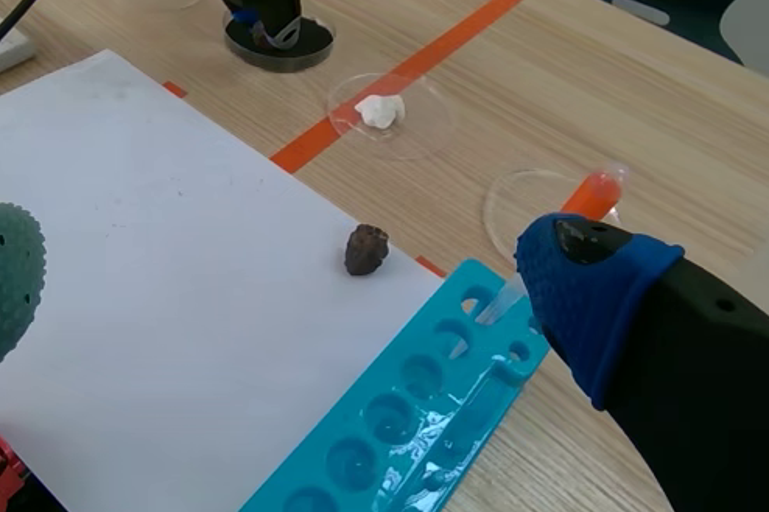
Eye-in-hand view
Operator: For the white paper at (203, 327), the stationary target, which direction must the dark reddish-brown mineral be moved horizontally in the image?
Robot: left
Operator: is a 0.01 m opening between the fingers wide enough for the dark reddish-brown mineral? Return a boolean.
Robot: false
